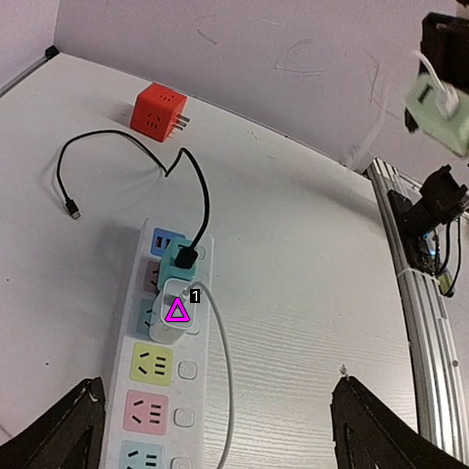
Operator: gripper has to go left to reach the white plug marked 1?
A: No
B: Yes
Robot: B
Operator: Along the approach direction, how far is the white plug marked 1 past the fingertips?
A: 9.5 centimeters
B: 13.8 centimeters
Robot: B
